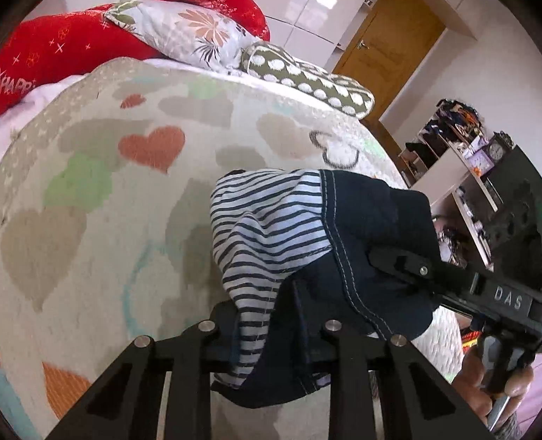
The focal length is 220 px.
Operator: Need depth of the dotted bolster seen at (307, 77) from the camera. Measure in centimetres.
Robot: Somewhere near 50.3 centimetres.
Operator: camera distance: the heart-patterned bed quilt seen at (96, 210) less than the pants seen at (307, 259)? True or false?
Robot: False
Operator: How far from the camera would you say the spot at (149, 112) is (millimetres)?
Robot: Depth: 260 millimetres.
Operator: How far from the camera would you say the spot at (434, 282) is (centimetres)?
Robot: 9.5 centimetres.
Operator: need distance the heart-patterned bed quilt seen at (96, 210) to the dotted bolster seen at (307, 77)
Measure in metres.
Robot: Roughly 0.586 metres in a straight line.
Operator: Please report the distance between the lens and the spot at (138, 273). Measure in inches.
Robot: The camera is 5.8 inches from the spot at (138, 273).
